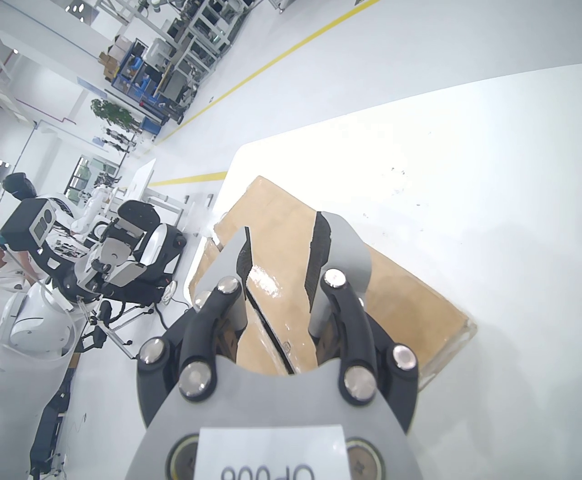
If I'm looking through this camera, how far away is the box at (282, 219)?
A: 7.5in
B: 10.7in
B
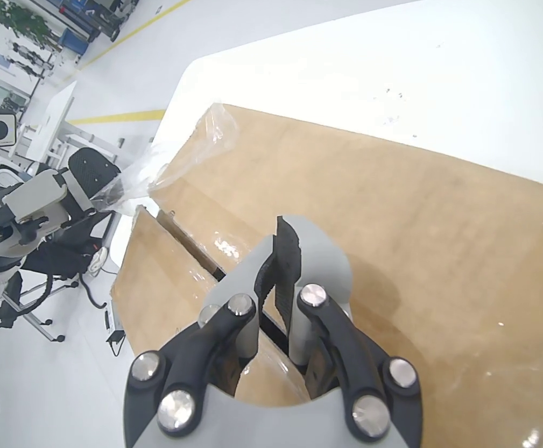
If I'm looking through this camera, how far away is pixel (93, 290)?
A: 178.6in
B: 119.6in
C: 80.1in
C
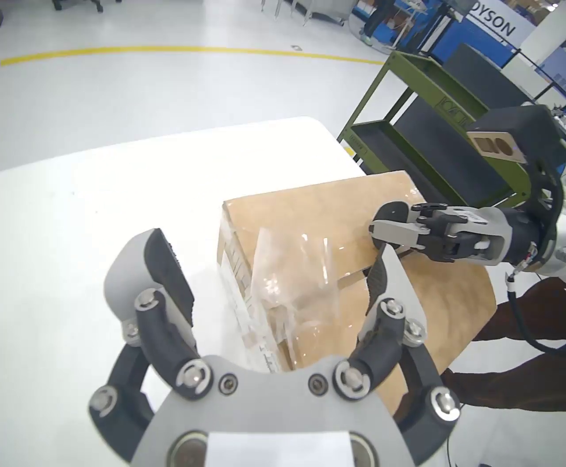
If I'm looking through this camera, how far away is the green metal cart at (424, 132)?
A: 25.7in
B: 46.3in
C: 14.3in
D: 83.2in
B
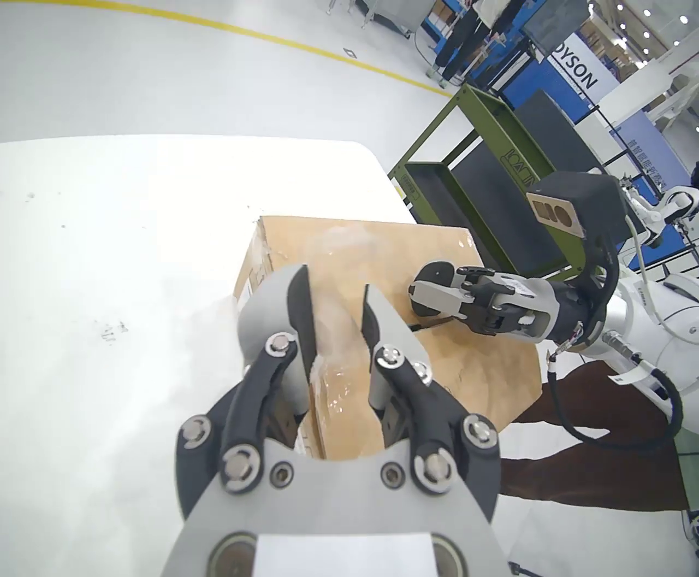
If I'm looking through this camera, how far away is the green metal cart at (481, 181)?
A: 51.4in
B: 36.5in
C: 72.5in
A
